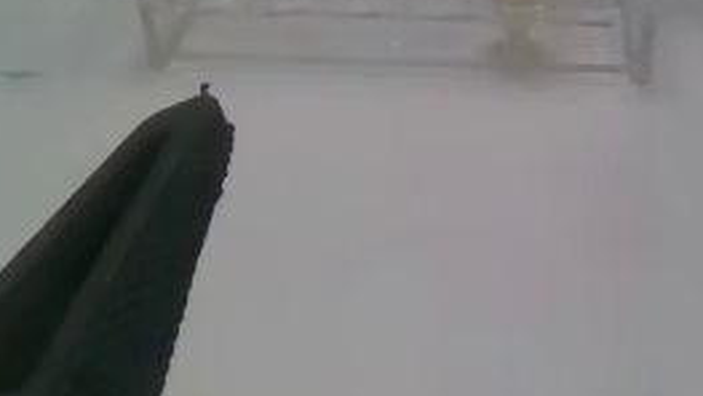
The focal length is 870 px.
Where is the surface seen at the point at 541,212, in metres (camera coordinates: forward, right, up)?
(0.334, 0.075, -0.006)

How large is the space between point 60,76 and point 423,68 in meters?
0.171

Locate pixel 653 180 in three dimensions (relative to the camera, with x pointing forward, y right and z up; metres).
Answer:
(0.341, 0.124, 0.007)

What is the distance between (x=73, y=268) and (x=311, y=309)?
216mm

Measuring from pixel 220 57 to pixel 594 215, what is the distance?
201 millimetres

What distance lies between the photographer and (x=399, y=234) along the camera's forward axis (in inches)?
13.06

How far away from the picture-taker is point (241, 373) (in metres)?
0.291

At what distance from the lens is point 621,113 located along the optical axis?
0.376m

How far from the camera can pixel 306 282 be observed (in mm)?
319

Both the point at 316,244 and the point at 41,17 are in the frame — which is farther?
the point at 41,17

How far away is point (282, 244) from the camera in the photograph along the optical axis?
1.095 feet

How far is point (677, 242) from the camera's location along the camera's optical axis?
315 millimetres

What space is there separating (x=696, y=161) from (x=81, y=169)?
25.5cm

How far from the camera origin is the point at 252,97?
404mm

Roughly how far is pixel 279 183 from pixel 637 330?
153 mm

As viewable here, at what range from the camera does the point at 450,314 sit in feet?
0.985

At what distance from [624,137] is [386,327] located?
14.2 cm

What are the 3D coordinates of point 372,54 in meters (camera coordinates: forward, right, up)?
(0.419, 0.012, 0.069)

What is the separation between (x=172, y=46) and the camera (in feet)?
1.426
